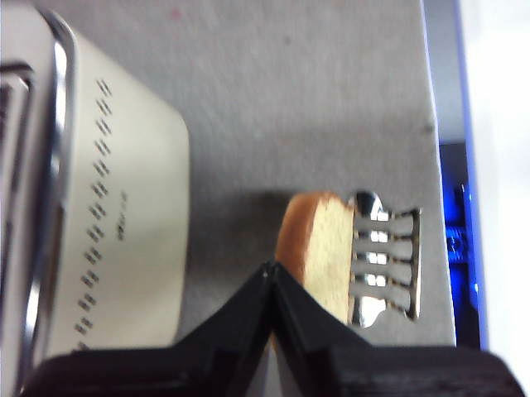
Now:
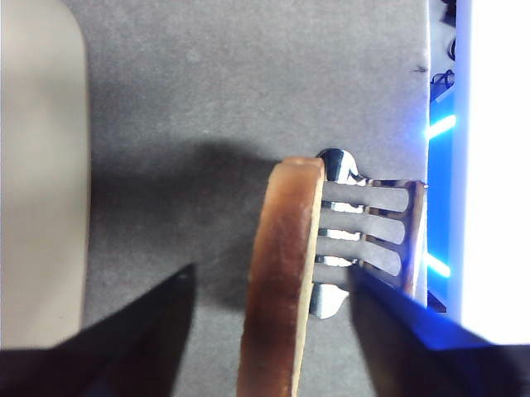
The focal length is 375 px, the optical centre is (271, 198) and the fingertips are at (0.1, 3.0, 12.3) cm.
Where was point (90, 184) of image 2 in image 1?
[188, 227]
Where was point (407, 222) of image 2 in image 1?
[413, 240]
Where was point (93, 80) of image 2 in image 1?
[194, 158]
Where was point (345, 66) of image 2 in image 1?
[368, 132]
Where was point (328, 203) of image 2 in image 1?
[366, 235]
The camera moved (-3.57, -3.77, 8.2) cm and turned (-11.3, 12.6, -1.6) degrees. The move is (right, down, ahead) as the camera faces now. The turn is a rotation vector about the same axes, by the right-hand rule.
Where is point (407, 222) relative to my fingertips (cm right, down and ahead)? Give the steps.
Match in image 1: (413, 240)
Lens distortion: small
Without the rotation = (413, 240) rotated by (11.3, -12.6, 1.6) degrees = (324, 168)
Disparity in x = 324 - 407 = -83 px
Pixels from centre = 324 - 271 = 53 px
Depth = (focal length · move right - pixels from centre · move ahead) / disparity = (375 · (-3.57) - 53 · 8.2) / (-83) = (-1338.75 - 434.6) / (-83) = -1773.35 / (-83) = 21.4 cm
Right of the camera = (x - centre x) · depth / focal length = (407 - 271) · 21.4 / 375 = 7.8 cm
Down from the camera = (y - centre y) · depth / focal length = (222 - 198) · 21.4 / 375 = 1.4 cm
From the fingertips = (right, down, depth) - fingertips = (7.8, 1.4, 21.4) - (0.1, 3.0, 12.3) = (7.7, -1.6, 9.1) cm
Would the fingertips close on that exact spot? no
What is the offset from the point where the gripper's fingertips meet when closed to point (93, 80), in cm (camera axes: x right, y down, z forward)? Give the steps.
Match in image 1: (194, 158)
Lens distortion: small, but the parallax is too slight for a reliable depth
Estimated depth ≈ 25.9 cm
Right of the camera ≈ -12.1 cm
Down from the camera ≈ -8.1 cm
From the fingertips = (right, down, depth) - fingertips = (-12.1, -8.1, 25.9) - (0.1, 3.0, 12.3) = (-12.2, -11.1, 13.6) cm
Would the fingertips close on that exact spot? no
